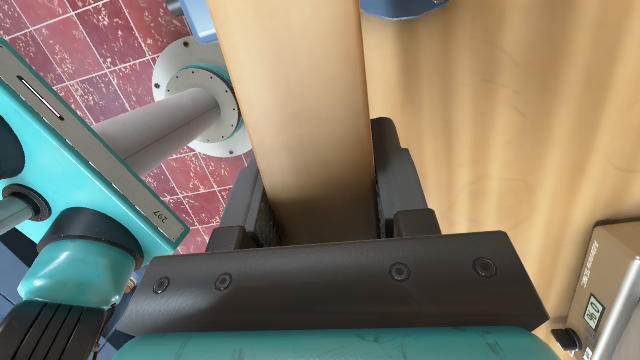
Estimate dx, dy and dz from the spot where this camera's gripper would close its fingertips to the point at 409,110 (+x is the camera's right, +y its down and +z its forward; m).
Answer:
(0.100, -0.069, 0.177)

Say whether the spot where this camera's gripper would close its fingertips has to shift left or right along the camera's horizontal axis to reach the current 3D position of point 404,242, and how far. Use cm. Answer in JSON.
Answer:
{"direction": "right", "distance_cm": 1.6}

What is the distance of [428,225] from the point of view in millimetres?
72

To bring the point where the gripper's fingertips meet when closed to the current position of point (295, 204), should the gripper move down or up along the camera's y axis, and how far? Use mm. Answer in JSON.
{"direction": "down", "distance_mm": 20}

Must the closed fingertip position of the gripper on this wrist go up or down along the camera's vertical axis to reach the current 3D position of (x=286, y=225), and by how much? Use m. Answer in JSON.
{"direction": "down", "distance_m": 0.029}

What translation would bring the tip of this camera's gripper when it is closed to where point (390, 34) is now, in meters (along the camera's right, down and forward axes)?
(0.068, -0.138, 0.141)

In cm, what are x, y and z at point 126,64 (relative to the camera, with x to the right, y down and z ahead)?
(-87.5, -52.2, 119.7)

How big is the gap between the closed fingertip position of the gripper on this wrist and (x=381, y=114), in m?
0.205

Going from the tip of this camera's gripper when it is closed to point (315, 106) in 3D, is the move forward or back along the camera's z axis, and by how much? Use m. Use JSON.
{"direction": "back", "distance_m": 0.051}

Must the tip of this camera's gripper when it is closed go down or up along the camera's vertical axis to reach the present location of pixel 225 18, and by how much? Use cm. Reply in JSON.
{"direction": "up", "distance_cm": 3.2}

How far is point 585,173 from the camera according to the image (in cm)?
32.6

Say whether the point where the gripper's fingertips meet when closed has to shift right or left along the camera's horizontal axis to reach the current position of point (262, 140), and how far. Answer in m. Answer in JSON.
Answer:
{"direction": "left", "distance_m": 0.023}

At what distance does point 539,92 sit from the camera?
0.286 meters

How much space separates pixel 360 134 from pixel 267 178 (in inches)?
1.40

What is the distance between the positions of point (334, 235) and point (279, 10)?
0.075 meters

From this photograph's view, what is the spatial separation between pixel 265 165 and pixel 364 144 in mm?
34

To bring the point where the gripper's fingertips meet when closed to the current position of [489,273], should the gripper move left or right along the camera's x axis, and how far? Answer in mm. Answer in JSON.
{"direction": "right", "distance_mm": 32}

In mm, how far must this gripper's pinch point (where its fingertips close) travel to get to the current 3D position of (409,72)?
211

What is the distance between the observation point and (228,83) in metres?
1.089

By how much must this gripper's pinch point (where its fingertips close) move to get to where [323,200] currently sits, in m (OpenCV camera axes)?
(-0.003, 0.019, -0.036)
